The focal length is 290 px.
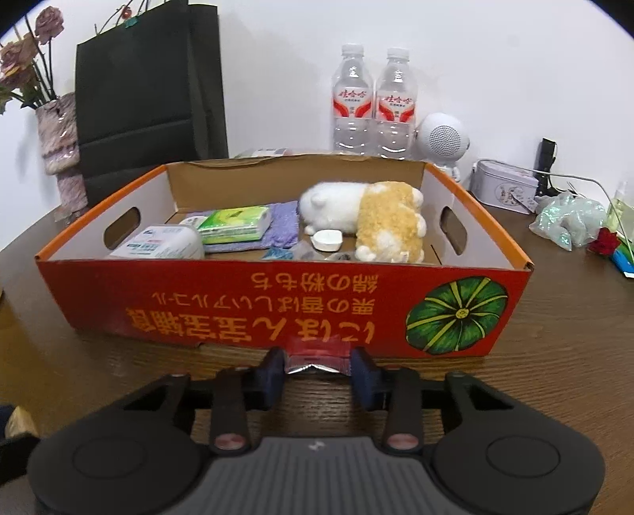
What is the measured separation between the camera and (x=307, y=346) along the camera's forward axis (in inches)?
6.56

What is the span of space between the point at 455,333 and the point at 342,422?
0.263 feet

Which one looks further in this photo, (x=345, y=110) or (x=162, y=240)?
(x=345, y=110)

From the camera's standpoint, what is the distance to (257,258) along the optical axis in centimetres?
25.9

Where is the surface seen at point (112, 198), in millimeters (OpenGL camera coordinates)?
(-200, 86, -231)

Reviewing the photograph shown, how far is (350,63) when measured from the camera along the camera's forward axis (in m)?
0.334

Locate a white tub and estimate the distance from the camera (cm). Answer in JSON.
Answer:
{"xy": [163, 244], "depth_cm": 20.2}

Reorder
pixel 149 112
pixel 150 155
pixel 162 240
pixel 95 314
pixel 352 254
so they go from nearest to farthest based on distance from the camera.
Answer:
pixel 95 314 < pixel 162 240 < pixel 352 254 < pixel 149 112 < pixel 150 155

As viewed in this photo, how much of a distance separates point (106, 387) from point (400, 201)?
264mm

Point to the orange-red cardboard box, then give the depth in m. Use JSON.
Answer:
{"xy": [238, 305], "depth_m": 0.148}

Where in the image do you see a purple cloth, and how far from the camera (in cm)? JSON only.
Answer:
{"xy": [283, 226], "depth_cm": 28.6}

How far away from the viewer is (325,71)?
1.219 ft

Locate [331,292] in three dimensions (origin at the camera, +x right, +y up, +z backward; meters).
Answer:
(0.007, -0.003, -0.139)

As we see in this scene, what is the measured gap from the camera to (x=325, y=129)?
1.414ft

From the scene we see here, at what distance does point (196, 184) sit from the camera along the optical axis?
1.092 feet

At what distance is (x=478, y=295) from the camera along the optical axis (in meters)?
0.136

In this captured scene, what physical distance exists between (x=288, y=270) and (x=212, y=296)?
4.5cm

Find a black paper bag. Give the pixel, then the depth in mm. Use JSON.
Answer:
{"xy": [147, 87], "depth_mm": 297}

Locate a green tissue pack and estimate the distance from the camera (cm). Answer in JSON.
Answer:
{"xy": [236, 224], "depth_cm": 26.4}

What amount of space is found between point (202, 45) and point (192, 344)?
0.420m

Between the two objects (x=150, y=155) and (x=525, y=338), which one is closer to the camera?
(x=525, y=338)

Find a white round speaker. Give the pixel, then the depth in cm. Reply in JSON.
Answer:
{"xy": [442, 139], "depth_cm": 35.6}

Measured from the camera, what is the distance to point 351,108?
0.360 m
